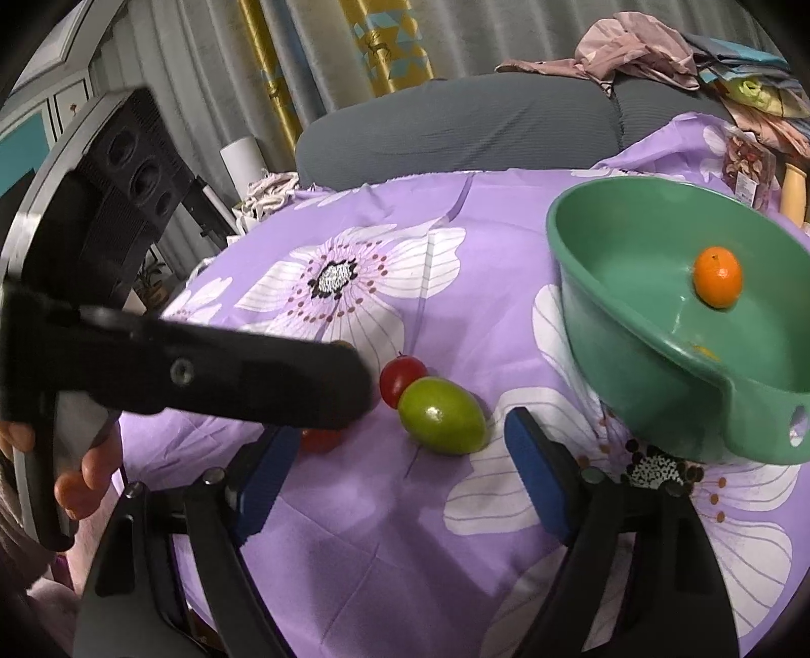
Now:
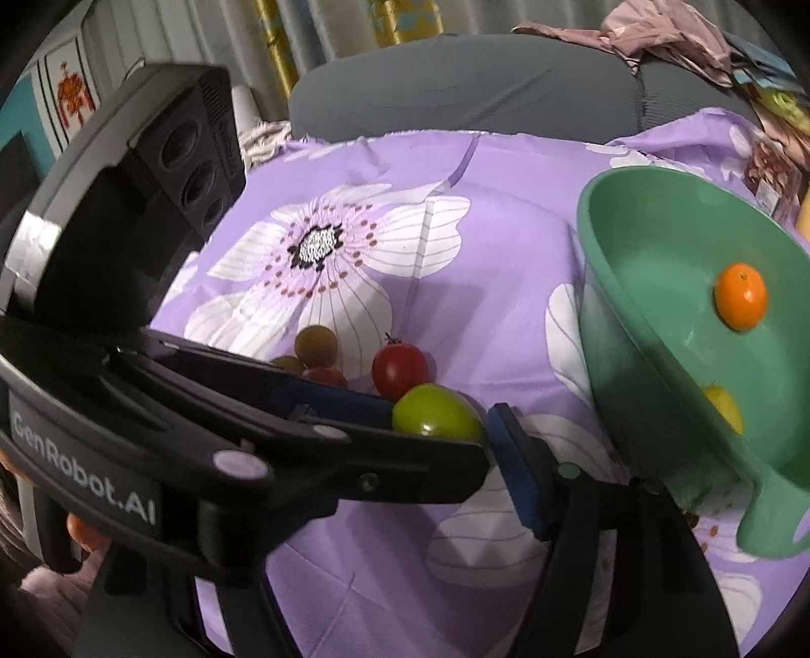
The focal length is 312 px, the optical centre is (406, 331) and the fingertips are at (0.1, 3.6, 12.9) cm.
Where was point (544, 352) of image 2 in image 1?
[533, 339]
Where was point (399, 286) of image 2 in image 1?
[408, 306]
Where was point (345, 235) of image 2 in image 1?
[358, 267]
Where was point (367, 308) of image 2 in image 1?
[382, 326]
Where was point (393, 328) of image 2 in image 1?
[405, 341]
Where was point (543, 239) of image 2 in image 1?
[530, 254]
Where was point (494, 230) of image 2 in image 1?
[488, 251]
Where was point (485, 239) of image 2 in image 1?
[480, 260]
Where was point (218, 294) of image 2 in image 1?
[246, 323]
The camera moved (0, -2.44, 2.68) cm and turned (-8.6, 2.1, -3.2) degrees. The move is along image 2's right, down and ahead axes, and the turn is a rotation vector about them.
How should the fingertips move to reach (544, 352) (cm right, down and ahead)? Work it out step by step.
Same point in image 1: (533, 339)
Lens distortion: small
Corrected for the turn = (533, 339) rotated by (8.6, -2.1, 3.2) degrees = (521, 299)
Disparity in y = 299 − 352 = -53 px
Pixels from centre = 299 − 331 = -32 px
Depth = (focal length × move down − pixels from centre × move ahead) / disparity = (312 × (-2.44) − (-32) × 2.68) / (-53) = (-761.28 − (-85.76)) / (-53) = -675.52 / (-53) = 12.7 cm
Right of the camera ≈ 6.1 cm
Down from the camera ≈ 0.9 cm
Offset = (right, down, depth) − fingertips = (6.1, 0.9, 12.7) − (0.1, 3.6, 12.9) = (6.0, -2.7, -0.2) cm
Would closing now pinch that exact spot? no
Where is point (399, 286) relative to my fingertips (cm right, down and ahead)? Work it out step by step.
Same point in image 1: (408, 306)
Lens distortion: small
Corrected for the turn = (408, 306) rotated by (8.6, -2.1, 3.2) degrees = (399, 258)
Disparity in y = 258 − 286 = -28 px
Pixels from centre = 258 − 331 = -73 px
Depth = (focal length × move down − pixels from centre × move ahead) / disparity = (312 × (-2.44) − (-73) × 2.68) / (-28) = (-761.28 − (-195.64)) / (-28) = -565.64 / (-28) = 20.2 cm
Right of the camera = (x − centre x) × depth / focal length = (399 − 406) × 20.2 / 312 = -0.5 cm
Down from the camera = (y − centre y) × depth / focal length = (286 − 331) × 20.2 / 312 = -2.9 cm
Offset = (right, down, depth) − fingertips = (-0.5, -2.9, 20.2) − (0.1, 3.6, 12.9) = (-0.6, -6.5, 7.3) cm
Would closing now pinch that exact spot? no
